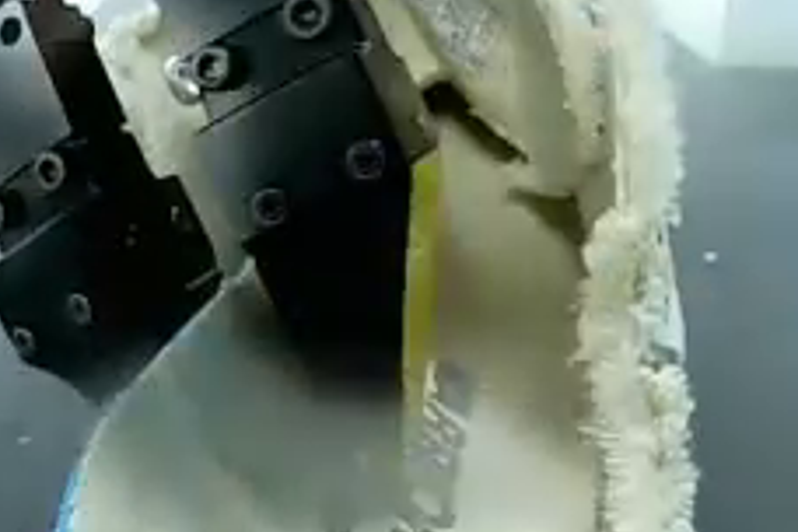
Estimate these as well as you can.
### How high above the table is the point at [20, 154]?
9.5 cm.

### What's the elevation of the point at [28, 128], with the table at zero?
9.8 cm.

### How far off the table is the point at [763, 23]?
2.7 cm.

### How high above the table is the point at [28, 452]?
0.0 cm.

